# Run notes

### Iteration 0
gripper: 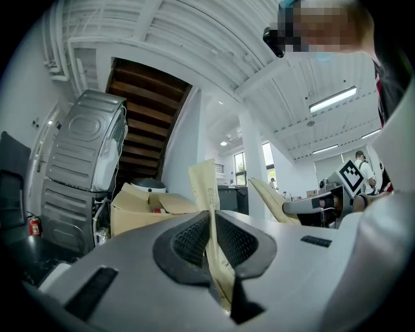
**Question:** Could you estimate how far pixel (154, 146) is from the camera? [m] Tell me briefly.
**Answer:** Pixel (154, 146) sits about 1.77 m away.

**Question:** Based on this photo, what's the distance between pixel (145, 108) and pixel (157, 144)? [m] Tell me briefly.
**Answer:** Roughly 0.70 m.

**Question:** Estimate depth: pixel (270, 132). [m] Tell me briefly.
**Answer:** Pixel (270, 132) sits about 2.43 m away.

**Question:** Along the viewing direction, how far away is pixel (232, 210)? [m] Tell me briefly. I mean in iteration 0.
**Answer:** 1.15 m, roughly.


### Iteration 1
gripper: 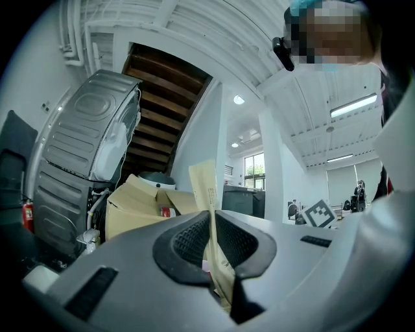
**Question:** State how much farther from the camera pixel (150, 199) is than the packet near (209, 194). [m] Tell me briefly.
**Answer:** Looks like 0.52 m.


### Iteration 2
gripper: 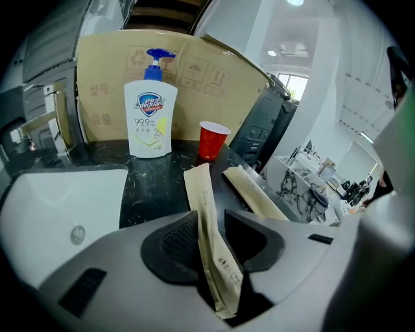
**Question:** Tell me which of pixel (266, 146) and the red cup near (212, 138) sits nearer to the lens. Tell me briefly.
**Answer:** The red cup near (212, 138) is the nearer one.

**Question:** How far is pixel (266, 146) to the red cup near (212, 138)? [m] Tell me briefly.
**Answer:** They're about 1.22 m apart.

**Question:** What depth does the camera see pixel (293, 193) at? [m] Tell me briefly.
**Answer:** I'd say 0.45 m.

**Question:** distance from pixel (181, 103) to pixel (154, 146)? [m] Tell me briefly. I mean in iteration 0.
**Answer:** Somewhere around 0.97 m.

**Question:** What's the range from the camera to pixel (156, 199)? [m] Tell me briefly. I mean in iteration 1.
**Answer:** I'd say 0.71 m.

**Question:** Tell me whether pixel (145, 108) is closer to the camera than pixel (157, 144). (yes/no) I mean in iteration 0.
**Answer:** yes

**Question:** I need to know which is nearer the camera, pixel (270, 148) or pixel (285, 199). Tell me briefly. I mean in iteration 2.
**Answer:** Should be pixel (285, 199).

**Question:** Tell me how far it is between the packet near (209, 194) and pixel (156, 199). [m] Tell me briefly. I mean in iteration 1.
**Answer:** Estimated: 0.77 m.

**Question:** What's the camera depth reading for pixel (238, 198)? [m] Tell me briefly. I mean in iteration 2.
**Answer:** Close to 0.18 m.

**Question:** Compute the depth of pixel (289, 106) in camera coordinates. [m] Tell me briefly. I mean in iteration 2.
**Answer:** About 0.87 m from the camera.

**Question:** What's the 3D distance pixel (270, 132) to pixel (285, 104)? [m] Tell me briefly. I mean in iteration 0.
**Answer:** Somewhere around 0.91 m.

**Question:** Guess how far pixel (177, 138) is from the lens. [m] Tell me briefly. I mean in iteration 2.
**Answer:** It's roughly 0.28 m from the lens.

